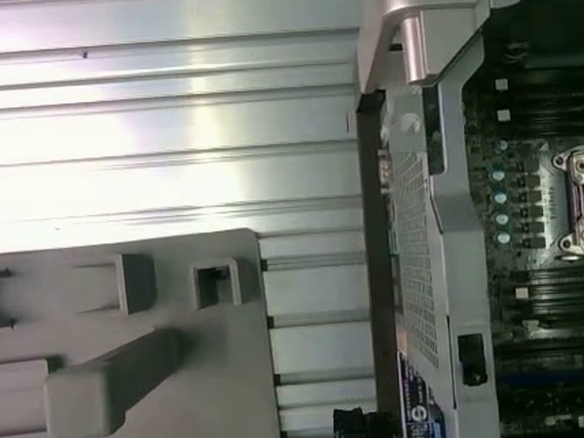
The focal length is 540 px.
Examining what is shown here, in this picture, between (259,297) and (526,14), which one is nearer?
(526,14)

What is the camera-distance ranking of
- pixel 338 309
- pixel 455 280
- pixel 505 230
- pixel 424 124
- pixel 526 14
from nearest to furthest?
pixel 455 280 < pixel 424 124 < pixel 526 14 < pixel 505 230 < pixel 338 309

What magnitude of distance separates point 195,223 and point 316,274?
9.1cm

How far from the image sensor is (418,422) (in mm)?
344

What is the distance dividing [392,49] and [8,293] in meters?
0.299

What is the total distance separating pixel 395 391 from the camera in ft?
1.141

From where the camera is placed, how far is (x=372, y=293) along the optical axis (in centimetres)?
35.2

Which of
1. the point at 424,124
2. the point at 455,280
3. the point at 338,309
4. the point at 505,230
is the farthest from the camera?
the point at 338,309

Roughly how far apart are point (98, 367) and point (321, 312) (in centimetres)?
17.1

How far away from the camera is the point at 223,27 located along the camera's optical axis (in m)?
0.385

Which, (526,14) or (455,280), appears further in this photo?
(526,14)

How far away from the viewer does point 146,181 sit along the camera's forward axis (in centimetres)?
38.3

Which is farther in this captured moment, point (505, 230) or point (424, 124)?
point (505, 230)

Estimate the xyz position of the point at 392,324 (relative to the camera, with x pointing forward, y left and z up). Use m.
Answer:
(0.348, -0.066, -0.069)

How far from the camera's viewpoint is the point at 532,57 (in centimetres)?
33.7

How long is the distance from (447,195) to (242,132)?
0.197 metres

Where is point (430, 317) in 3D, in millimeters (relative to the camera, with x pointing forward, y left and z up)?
(237, -62, -44)

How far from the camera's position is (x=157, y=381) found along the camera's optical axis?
324mm

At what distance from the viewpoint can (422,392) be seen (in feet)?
1.134

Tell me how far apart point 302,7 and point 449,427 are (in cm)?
29.6

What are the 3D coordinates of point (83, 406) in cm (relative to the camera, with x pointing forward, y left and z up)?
(23.0, 8.7, -7.9)

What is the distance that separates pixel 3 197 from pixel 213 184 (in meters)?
0.146

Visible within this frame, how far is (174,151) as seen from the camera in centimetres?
38.3
